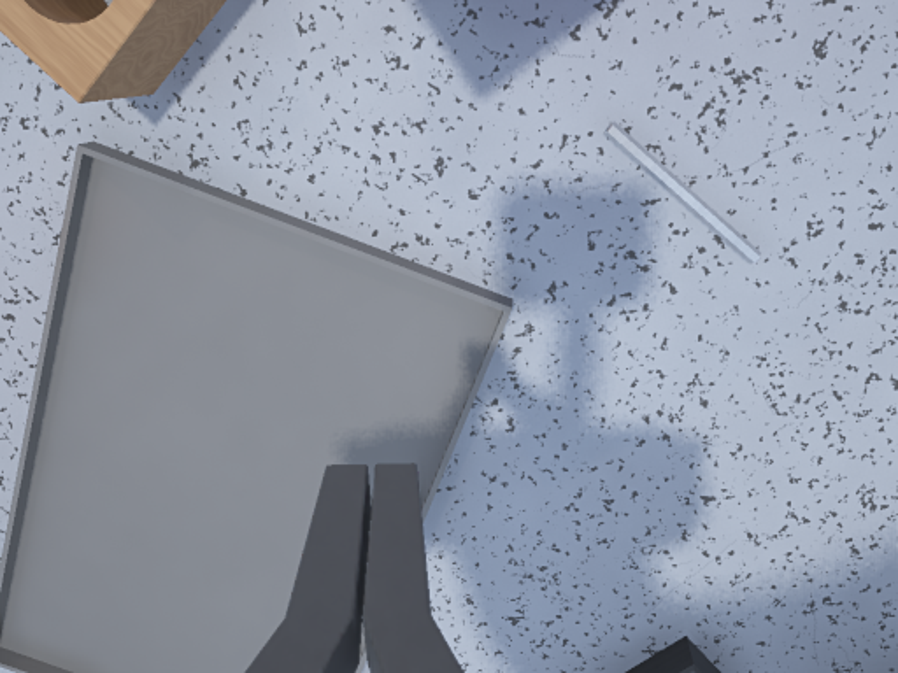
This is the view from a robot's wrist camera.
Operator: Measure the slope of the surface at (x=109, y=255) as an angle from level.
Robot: 0 deg
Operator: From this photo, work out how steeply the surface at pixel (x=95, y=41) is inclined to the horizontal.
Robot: 0 deg
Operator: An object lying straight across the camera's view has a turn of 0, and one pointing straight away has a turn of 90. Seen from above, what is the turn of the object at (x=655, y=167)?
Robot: 39 deg
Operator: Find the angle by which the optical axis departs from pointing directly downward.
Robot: 21 deg
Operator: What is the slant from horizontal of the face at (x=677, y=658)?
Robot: 90 deg
